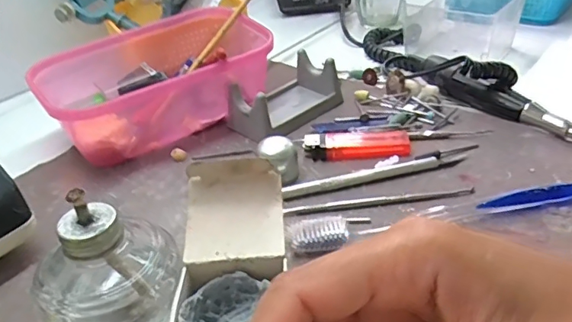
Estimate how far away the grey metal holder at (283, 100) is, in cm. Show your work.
Edge pixels: (227, 124), (336, 71)
True size ≈ 10.6 cm
Size in the image = √((336 - 227)² + (124 - 71)²) = 121 px
Focal length ≈ 510 px
Depth = focal length × true size / size in the image = 510 × 10.6 / 121 = 44.7 cm
